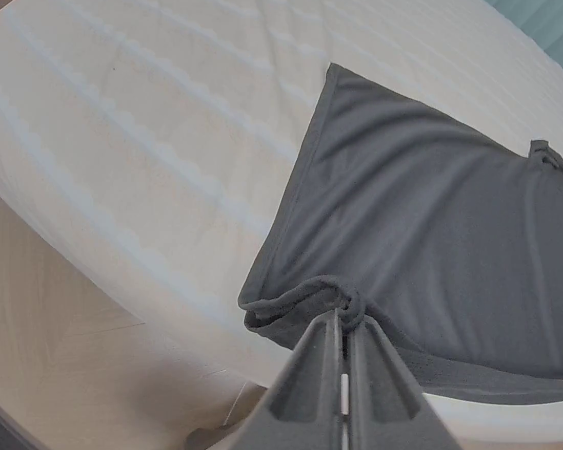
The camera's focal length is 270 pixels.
est. distance the surface at (168, 309) to the surface at (517, 318)	0.371 m
the surface at (481, 208) distance from viewpoint	0.278 m
sensor-to-surface at (517, 318) distance	0.238 m
the surface at (469, 359) observed depth	0.217 m
camera range to the surface at (467, 124)	0.330 m
the surface at (168, 309) depth (from camera)	0.212 m
depth at the surface at (477, 211)	0.275 m
